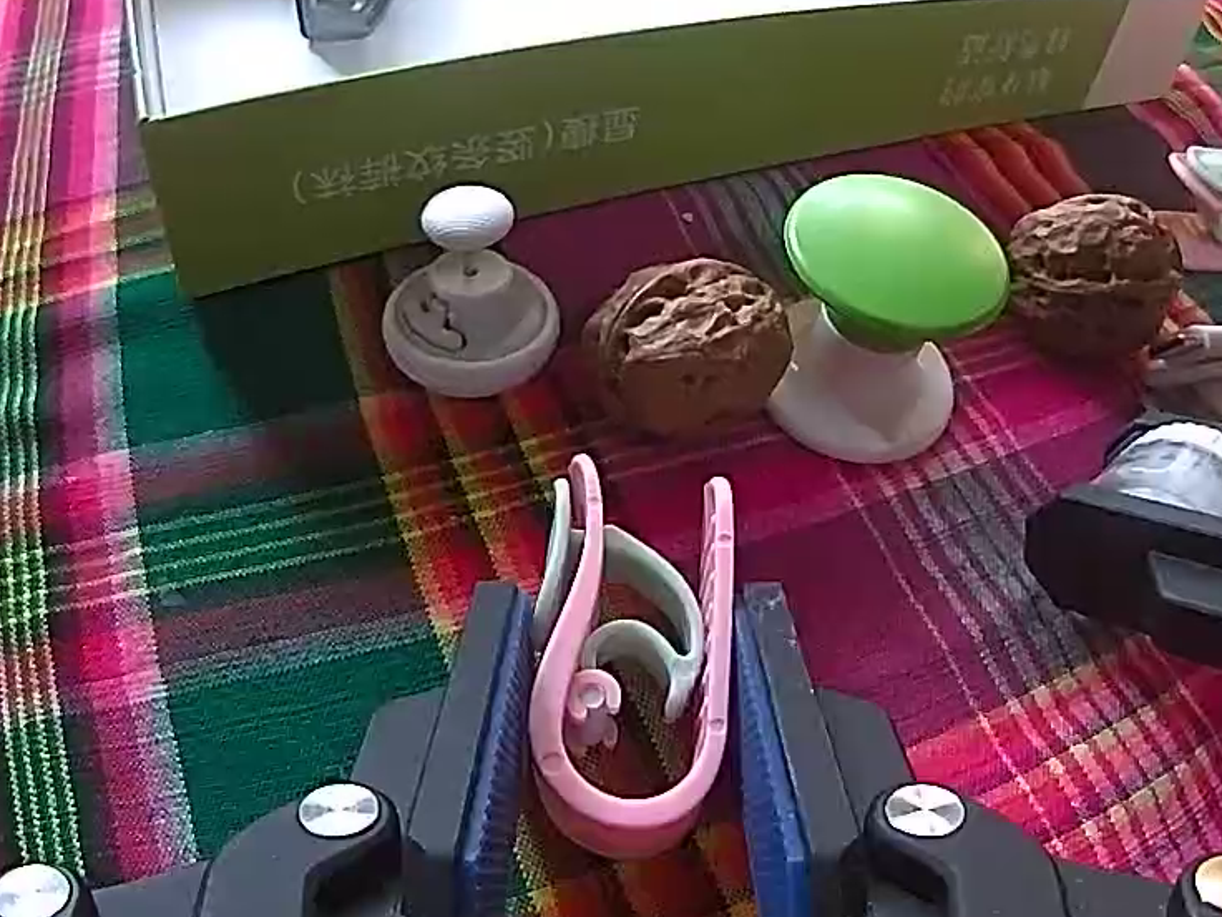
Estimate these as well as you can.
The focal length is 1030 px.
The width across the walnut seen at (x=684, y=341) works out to 2.8 centimeters.
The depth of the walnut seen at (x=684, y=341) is 13.5 centimeters.
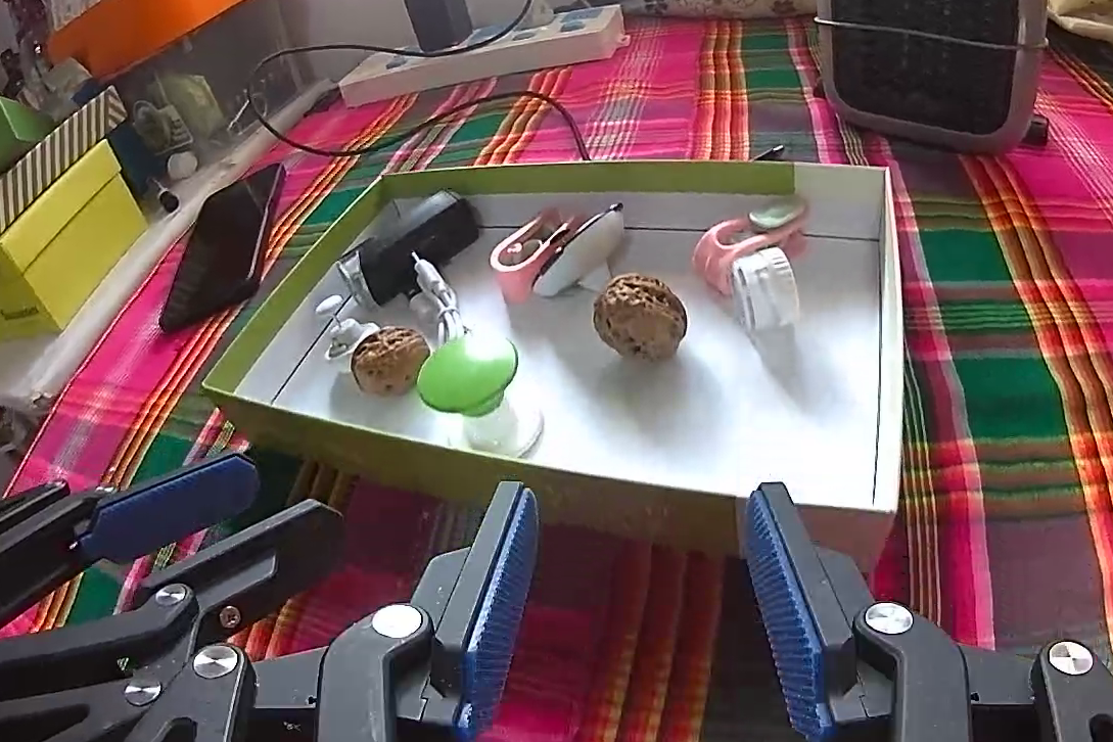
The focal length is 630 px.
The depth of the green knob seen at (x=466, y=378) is 18.4 centimeters.
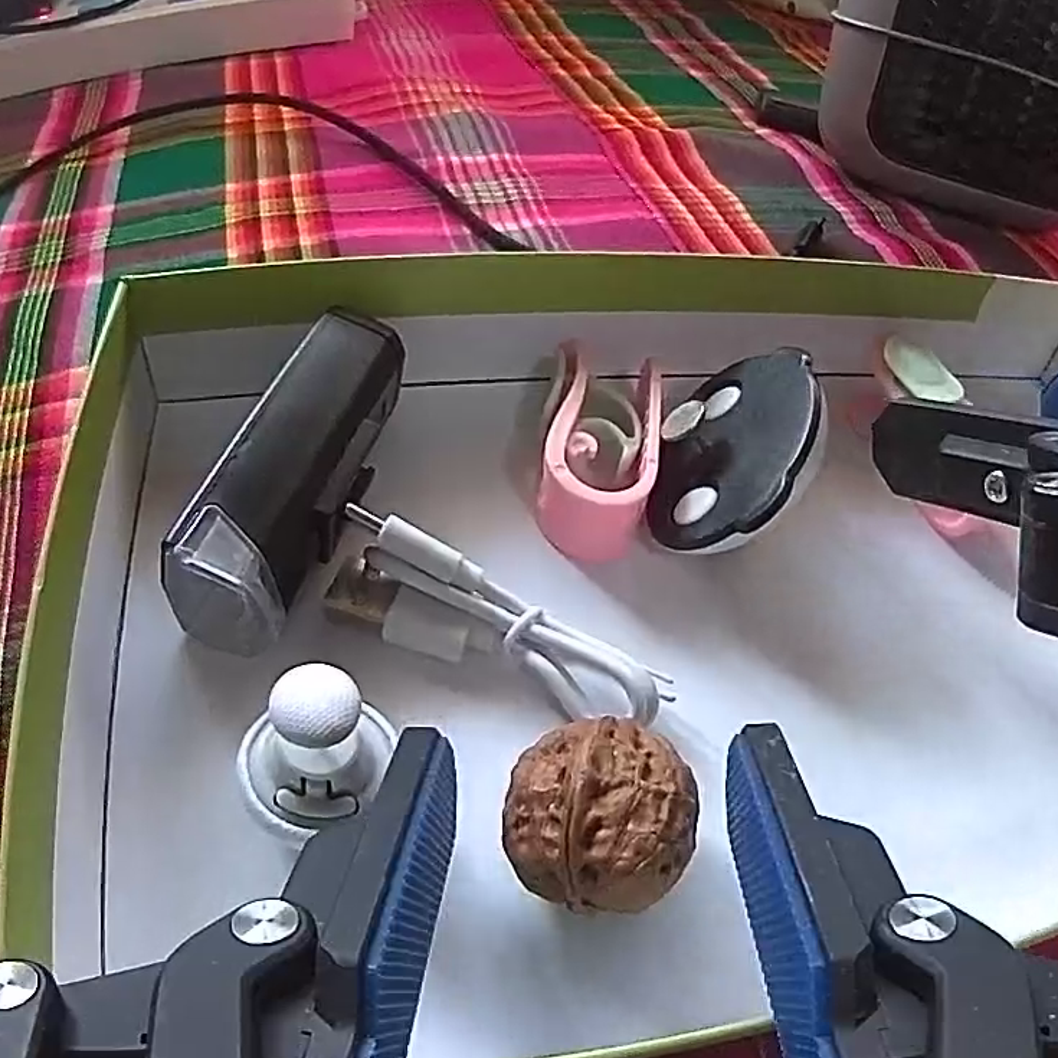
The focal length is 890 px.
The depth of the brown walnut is 11.5 centimeters.
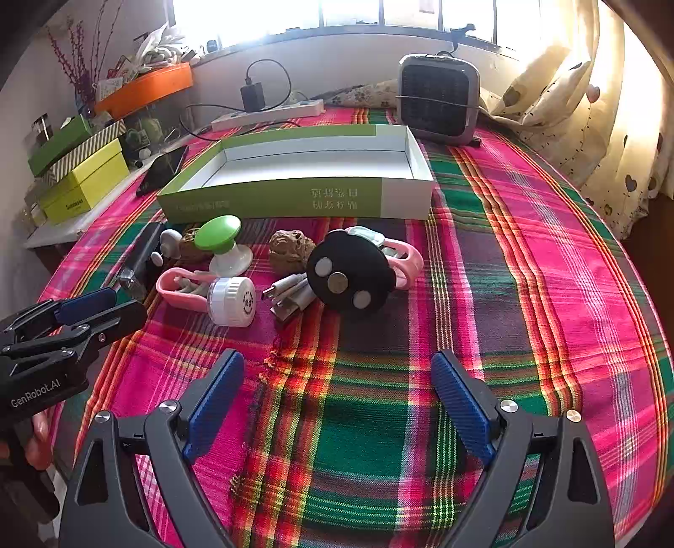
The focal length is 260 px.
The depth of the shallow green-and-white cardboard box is 24.9 centimeters.
